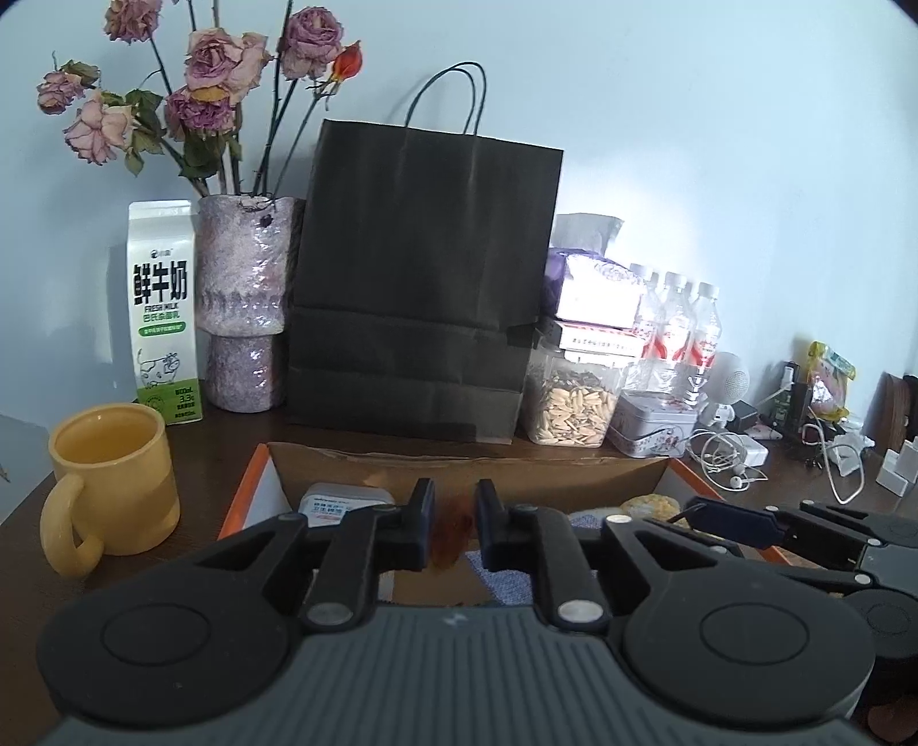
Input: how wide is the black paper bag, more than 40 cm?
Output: no
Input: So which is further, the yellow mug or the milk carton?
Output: milk carton
